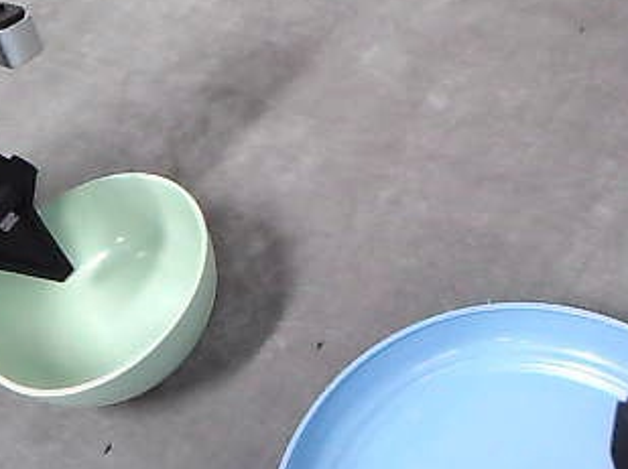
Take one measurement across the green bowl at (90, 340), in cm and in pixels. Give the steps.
Actual span ≈ 13.7 cm
Opposite edges: (19, 392), (190, 196)
Apparent span = √((190 - 19)² + (392 - 196)²) = 260 px
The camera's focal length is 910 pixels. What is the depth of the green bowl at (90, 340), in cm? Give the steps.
Distance from the camera = focal length × actual span / apparent span = 910 × 13.7 / 260 = 48.0 cm
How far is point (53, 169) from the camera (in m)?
0.63
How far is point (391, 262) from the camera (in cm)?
48.1
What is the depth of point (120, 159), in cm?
61.4
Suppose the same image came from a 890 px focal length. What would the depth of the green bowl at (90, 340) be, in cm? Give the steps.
Distance from the camera = focal length × actual span / apparent span = 890 × 13.7 / 260 = 46.9 cm
